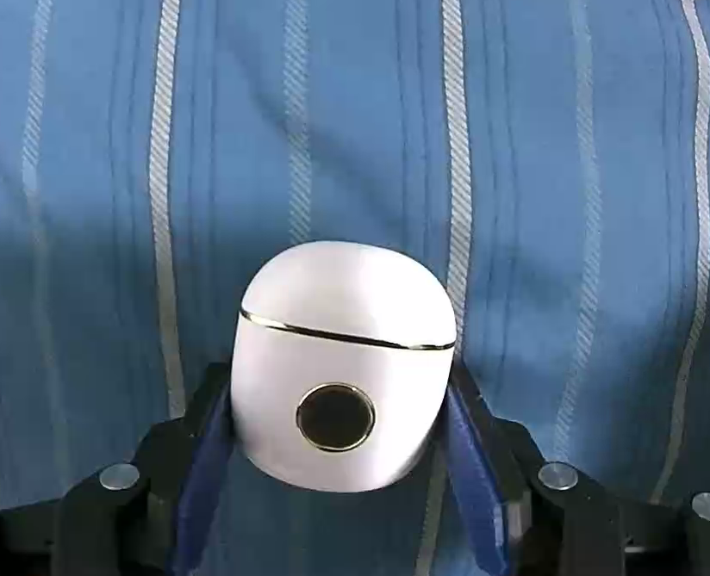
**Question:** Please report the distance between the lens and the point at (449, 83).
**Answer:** 0.101 m

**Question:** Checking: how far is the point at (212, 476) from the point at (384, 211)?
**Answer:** 0.061 m

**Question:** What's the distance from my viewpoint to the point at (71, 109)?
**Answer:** 0.101 m

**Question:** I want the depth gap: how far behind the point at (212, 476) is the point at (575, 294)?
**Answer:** 0.021 m

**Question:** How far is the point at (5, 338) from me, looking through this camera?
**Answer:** 0.111 m

